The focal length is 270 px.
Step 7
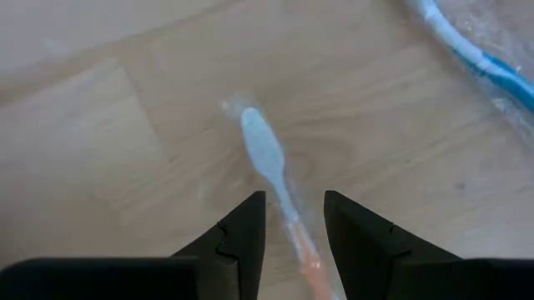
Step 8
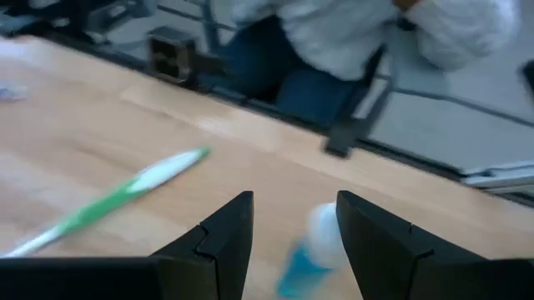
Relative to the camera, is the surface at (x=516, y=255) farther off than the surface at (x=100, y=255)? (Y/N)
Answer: Y
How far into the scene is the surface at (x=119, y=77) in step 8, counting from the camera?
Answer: 29.9 cm
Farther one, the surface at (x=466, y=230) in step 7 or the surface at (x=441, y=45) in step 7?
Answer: the surface at (x=466, y=230) in step 7
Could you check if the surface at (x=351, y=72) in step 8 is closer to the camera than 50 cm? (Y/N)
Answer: N
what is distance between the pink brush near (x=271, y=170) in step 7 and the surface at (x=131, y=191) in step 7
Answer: 7.4 cm
